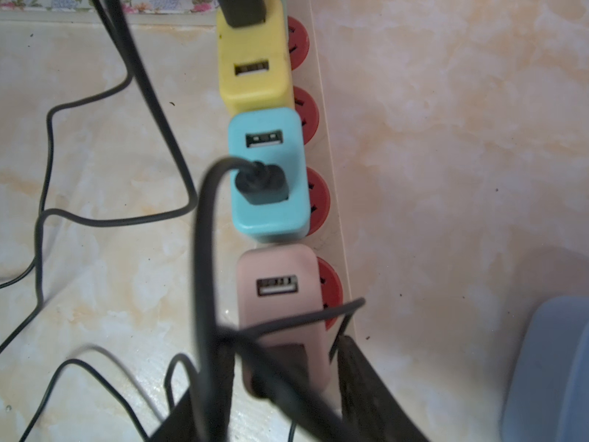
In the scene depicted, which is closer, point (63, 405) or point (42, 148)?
point (63, 405)

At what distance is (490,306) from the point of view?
0.15m

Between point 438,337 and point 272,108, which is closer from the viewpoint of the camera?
point 272,108

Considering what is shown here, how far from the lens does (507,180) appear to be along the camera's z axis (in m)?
0.16

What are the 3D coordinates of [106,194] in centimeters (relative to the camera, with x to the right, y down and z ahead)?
(-13.0, -1.7, 16.6)

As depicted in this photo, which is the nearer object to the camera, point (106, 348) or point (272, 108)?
point (272, 108)

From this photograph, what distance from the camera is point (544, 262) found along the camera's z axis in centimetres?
15.6

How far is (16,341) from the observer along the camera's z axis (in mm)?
153

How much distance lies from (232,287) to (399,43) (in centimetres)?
19.8

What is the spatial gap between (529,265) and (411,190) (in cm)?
7.9

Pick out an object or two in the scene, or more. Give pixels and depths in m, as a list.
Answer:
- pink charger (278, 306): 0.075 m
- yellow charger (254, 88): 0.087 m
- cyan charger (269, 218): 0.079 m

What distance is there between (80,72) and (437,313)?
296mm

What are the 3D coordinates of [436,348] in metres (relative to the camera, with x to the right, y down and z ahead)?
(0.081, 0.069, 0.149)

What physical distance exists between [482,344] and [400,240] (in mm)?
69

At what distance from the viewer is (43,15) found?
0.18 m

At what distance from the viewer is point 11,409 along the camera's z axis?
0.15 metres

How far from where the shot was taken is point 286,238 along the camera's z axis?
9.0 centimetres

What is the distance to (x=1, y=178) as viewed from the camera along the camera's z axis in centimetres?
16.9
